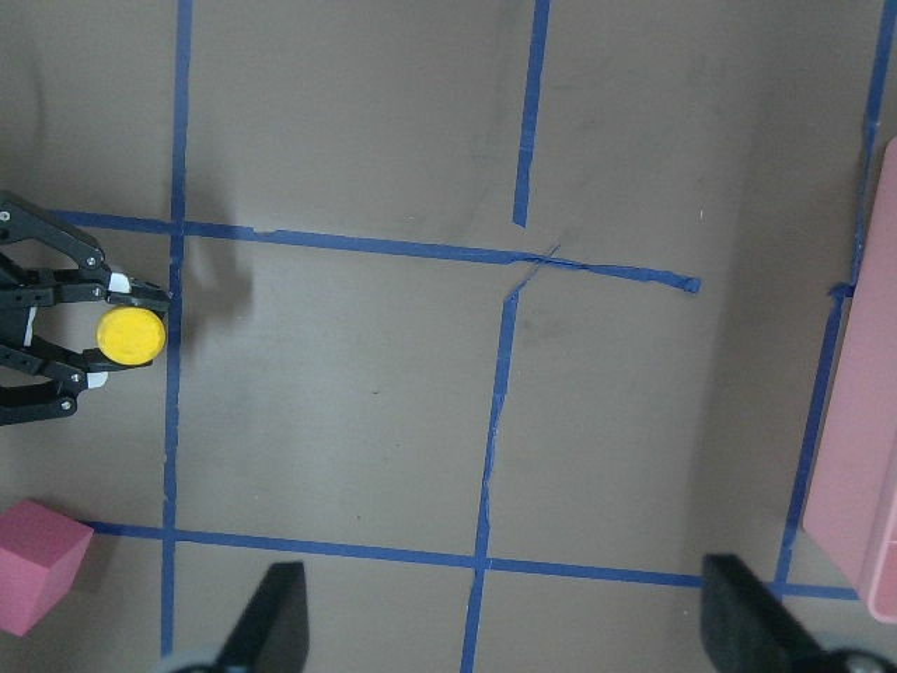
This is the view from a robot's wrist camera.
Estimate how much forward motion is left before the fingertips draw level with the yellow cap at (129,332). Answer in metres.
0.241 metres
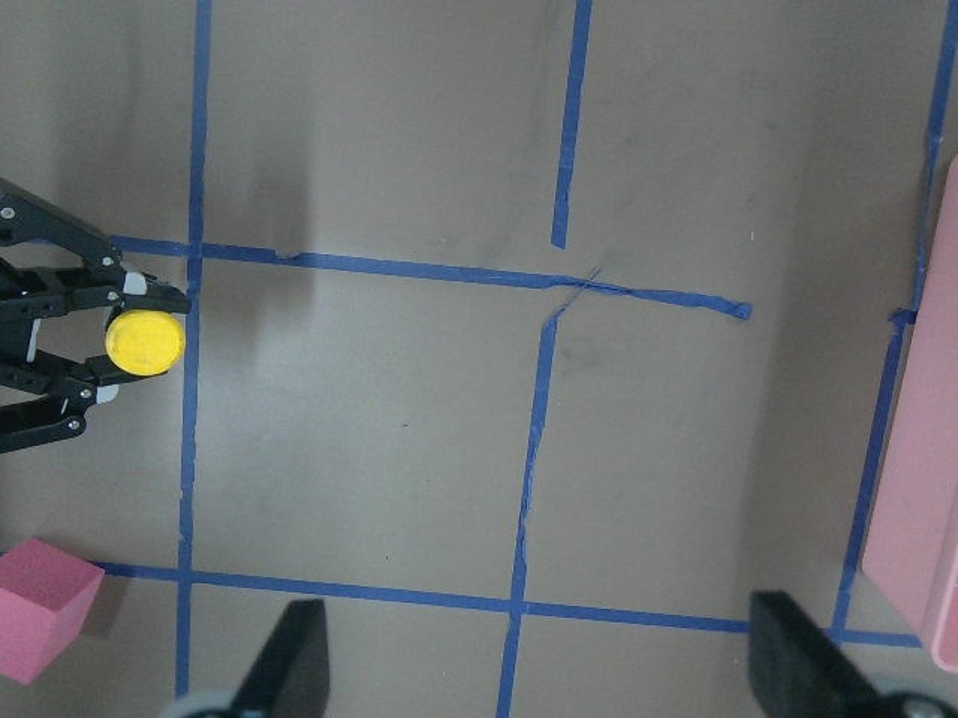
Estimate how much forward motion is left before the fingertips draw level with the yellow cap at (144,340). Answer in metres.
0.209 metres
